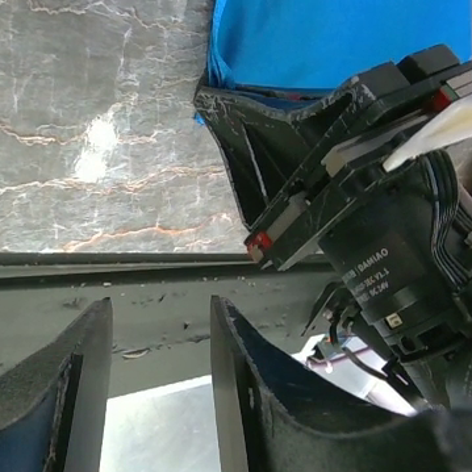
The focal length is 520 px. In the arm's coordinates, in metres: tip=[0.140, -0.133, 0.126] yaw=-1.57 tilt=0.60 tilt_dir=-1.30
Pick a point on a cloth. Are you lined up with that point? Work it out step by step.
Cloth: pixel (317, 7)
Spot straight below the gripper: (6, 135)
Gap right in the picture ≈ 0.181 m
Gap up in the picture ≈ 0.024 m
Picture right, in the arm's axes = (cos(yaw), sin(yaw)) = (cos(-1.57), sin(-1.57)) = (0.001, -1.000)
Picture up, in the arm's axes = (-sin(yaw), cos(yaw)) = (1.000, 0.001)
Move = gap right × picture right + gap up × picture up = 0.181 × (0.001, -1.000) + 0.024 × (1.000, 0.001) = (0.024, -0.181) m
New position = tip + move = (0.140, -0.133) + (0.024, -0.181) = (0.164, -0.314) m
Length of the move = √(0.024² + (-0.181)²) = 0.183 m
Lined up (within 0.02 m)? 0.183 ≥ 0.02, so no
